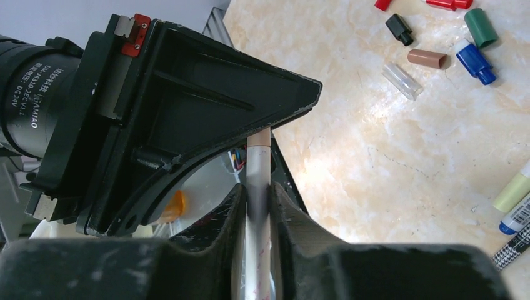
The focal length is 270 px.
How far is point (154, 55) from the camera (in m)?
0.118
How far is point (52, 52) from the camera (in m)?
0.132
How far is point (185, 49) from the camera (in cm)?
13.1
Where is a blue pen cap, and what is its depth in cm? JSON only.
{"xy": [470, 56], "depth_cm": 21.2}
